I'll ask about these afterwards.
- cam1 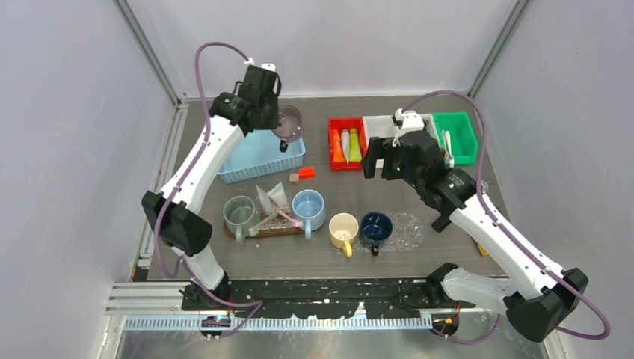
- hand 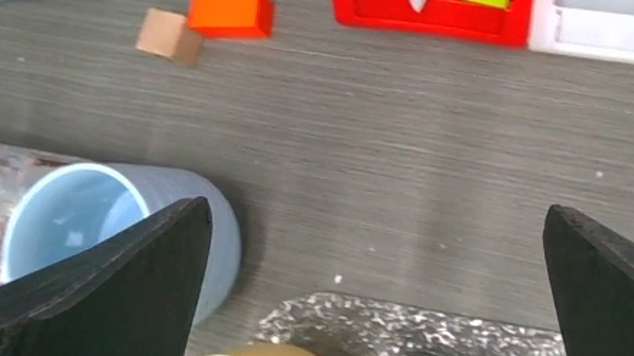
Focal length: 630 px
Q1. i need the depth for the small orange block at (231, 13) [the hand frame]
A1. It's 0.416 m away.

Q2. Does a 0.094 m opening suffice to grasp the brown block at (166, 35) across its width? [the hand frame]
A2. Yes.

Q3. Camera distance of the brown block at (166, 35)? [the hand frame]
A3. Roughly 0.420 m.

